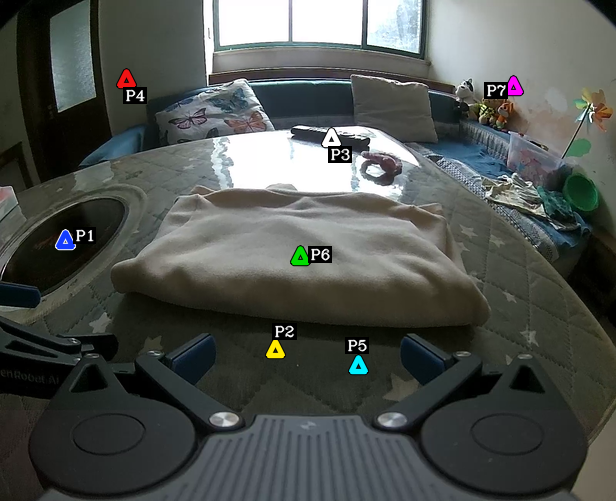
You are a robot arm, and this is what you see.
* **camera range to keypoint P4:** 1.37 m
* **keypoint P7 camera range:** 1.33 m
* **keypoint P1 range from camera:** 0.29 m
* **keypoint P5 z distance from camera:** 0.17 m
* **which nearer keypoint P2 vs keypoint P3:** keypoint P2
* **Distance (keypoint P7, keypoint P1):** 2.43 m
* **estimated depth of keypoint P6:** 0.21 m
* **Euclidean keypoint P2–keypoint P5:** 0.05 m
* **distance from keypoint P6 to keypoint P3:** 0.40 m
